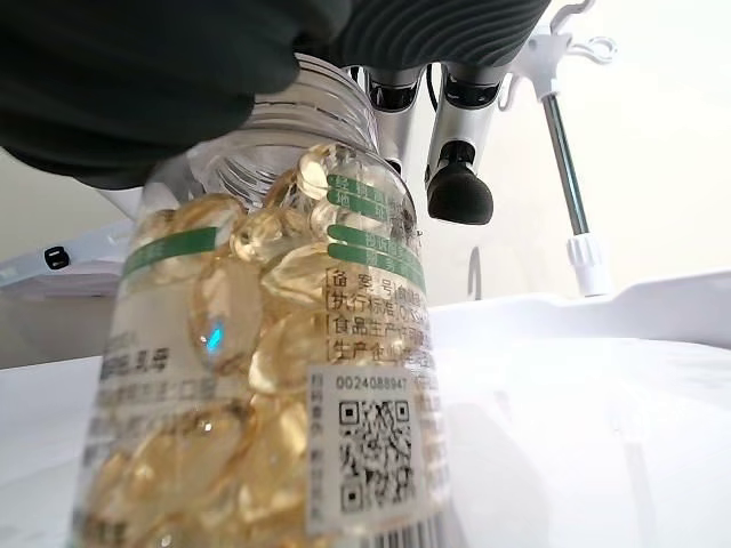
camera to the bottle at [267, 377] distance pls
0.083 meters
camera to the spot at [229, 395] distance pls
0.081 meters
camera to the spot at [235, 352] distance pls
0.083 meters
camera to the spot at [335, 413] distance pls
0.084 meters
camera to the spot at [307, 411] distance pls
0.083 meters
camera to the spot at [217, 441] distance pls
0.078 meters
Camera distance of the spot at [201, 378]?
0.081 meters
Estimate depth: the spot at [176, 449].
0.077 meters
